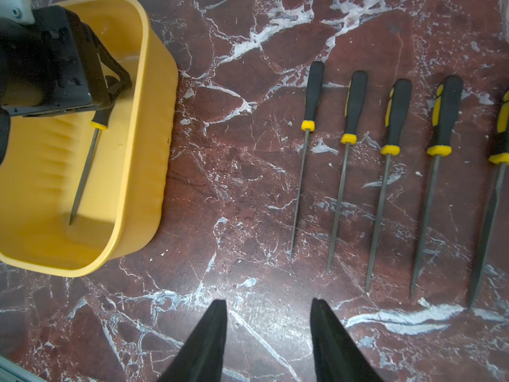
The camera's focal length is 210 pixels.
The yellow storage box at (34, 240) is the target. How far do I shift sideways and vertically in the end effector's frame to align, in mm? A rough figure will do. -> 249 to the left, then 60 down
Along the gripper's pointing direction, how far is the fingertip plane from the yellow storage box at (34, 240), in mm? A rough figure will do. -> 115
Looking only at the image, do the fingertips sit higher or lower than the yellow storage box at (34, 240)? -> lower
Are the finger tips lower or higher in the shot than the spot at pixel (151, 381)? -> higher
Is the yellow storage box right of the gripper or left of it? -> left
